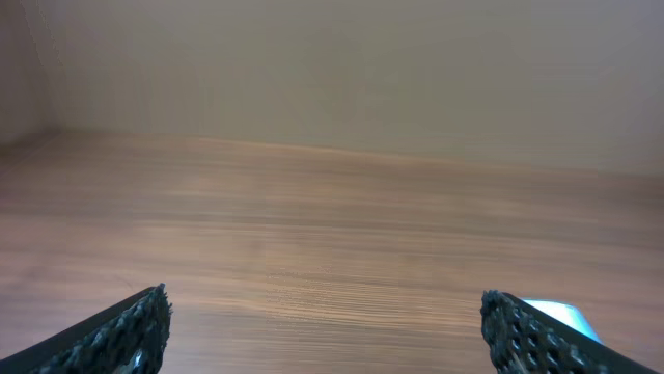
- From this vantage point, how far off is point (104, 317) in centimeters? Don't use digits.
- Seven centimetres.
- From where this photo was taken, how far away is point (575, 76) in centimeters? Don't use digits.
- Fifty-five centimetres.
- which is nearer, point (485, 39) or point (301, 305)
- Point (301, 305).
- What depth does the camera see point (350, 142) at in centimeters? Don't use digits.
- Sixty-three centimetres.
